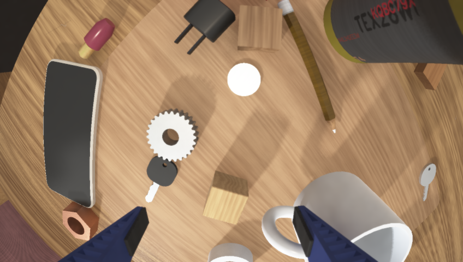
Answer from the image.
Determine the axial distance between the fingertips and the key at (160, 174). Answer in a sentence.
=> The forward distance from the fingertips along the gripper's axis to the key at (160, 174) is 2.0 in.
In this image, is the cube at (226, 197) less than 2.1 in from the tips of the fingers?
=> Yes
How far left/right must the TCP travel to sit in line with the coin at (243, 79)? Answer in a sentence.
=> The lateral move that lines the hand up with the coin at (243, 79) is 0.7 in right.
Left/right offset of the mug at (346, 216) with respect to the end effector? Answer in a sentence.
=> The left/right gap between the gripper fingers and the mug at (346, 216) measures 3.3 in right.
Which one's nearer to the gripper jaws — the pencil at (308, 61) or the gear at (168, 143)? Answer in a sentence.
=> Of the pencil at (308, 61) and the gear at (168, 143), the one the claw is nearest to is the gear.
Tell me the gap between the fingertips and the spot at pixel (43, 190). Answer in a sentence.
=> Right now, the spot at pixel (43, 190) is 9.3 in from the gripper tips.
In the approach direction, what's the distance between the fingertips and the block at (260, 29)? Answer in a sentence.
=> The approach-axis offset between the TCP and the block at (260, 29) is 1.0 in.
